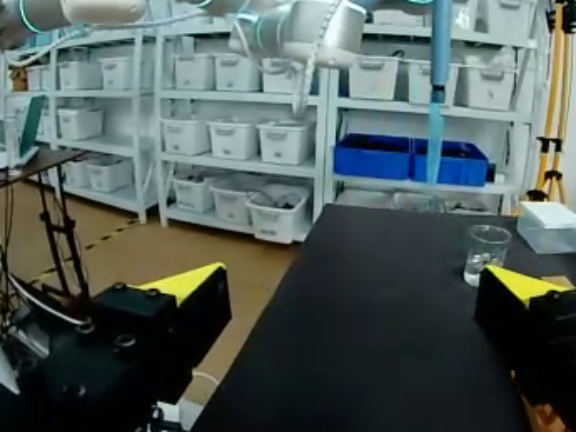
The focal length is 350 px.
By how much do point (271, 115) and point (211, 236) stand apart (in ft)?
3.08

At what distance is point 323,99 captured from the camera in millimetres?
1856

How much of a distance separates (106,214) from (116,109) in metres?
1.00

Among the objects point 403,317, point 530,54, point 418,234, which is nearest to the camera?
point 403,317

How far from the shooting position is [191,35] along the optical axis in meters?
2.31

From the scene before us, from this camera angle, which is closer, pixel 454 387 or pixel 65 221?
pixel 454 387

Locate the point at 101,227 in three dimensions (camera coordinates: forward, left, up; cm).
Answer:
(239.5, 141.3, -15.0)

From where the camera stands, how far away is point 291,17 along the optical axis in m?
0.40

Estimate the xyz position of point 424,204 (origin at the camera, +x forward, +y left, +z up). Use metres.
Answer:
(2.157, -0.878, 0.060)

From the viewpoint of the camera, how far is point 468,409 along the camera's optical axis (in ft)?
0.90

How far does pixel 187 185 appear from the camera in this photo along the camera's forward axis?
7.844 ft

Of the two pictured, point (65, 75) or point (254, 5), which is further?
point (65, 75)

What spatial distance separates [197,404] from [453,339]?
976 millimetres

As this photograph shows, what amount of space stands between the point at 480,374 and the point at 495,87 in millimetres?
1671

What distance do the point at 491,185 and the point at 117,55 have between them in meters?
3.17

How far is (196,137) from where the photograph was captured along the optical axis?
2193 mm

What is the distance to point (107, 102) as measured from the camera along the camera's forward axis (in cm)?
292.7

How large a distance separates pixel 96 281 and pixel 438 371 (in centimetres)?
191.0

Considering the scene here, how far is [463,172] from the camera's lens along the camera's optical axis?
5.523ft

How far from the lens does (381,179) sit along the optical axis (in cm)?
185.9

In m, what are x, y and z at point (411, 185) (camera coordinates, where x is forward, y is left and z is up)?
(1.837, -0.672, 0.155)

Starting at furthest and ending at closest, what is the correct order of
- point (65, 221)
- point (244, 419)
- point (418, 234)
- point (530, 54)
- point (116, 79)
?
point (116, 79), point (530, 54), point (65, 221), point (418, 234), point (244, 419)

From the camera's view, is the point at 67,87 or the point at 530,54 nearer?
the point at 530,54
